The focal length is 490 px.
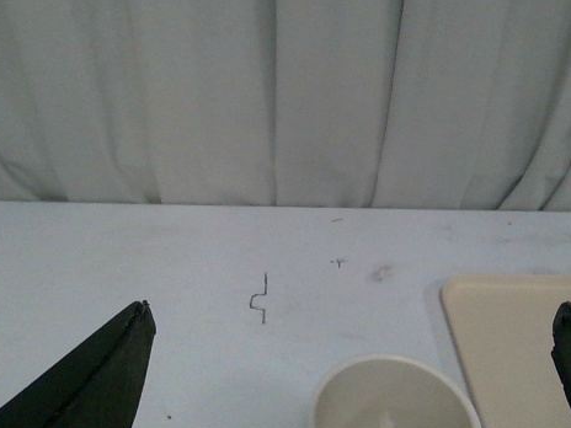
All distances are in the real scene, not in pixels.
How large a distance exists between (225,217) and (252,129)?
0.385 ft

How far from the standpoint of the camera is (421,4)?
0.450 metres

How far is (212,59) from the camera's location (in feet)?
1.633

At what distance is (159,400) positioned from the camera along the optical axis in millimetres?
388

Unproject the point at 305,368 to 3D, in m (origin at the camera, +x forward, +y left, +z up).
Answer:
(0.413, -0.017, -0.129)

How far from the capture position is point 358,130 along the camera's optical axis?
1.775 ft

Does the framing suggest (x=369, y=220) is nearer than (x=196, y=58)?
No

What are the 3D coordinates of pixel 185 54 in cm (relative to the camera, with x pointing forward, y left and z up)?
(49.5, 10.1, 16.1)

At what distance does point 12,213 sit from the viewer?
615mm

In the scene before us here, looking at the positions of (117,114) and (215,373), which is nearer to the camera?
(215,373)

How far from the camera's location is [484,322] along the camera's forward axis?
45.4cm

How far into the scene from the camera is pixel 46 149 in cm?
58.2

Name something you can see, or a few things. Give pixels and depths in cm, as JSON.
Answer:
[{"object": "mug", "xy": [395, 424], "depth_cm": 34.5}]

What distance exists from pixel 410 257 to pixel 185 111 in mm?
293

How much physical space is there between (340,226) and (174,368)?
0.260 m

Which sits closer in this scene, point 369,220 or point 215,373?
point 215,373

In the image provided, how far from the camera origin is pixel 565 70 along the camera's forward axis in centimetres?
49.2

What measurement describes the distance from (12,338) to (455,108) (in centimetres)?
48.7
